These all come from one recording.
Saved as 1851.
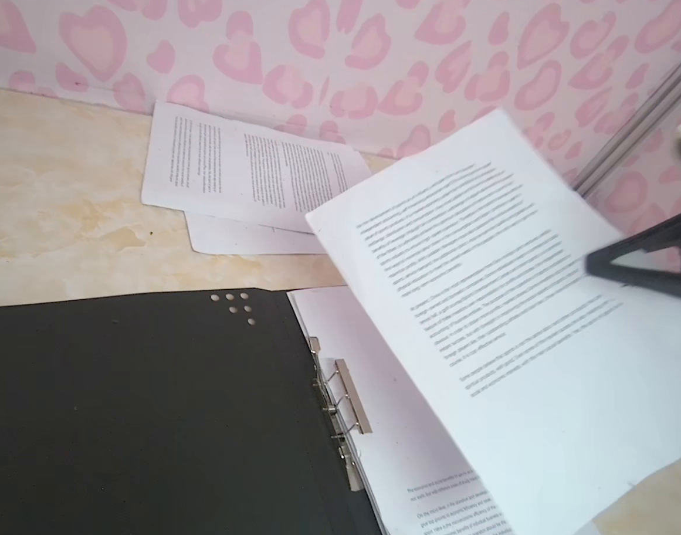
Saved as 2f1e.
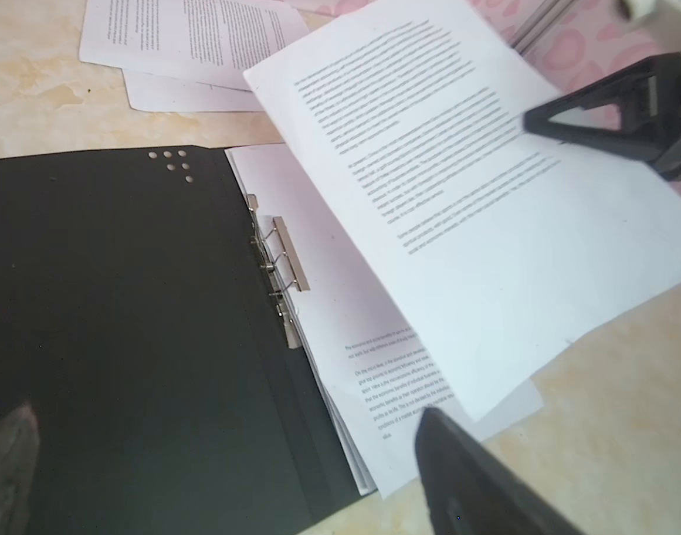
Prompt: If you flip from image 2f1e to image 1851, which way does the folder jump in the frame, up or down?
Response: down

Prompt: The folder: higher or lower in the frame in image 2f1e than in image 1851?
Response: higher

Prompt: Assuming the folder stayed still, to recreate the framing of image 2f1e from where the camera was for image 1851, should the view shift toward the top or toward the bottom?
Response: toward the bottom

